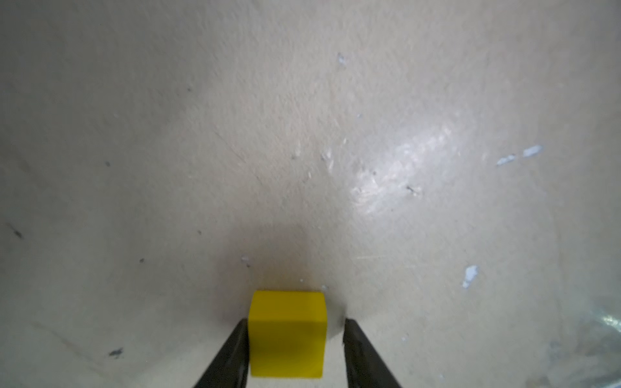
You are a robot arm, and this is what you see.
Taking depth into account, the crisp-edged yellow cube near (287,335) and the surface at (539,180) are 4 in apart.
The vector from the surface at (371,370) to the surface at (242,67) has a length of 4 in.
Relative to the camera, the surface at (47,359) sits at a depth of 4 in.
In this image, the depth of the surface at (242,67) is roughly 3 in.
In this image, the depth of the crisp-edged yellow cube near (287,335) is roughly 3 in.
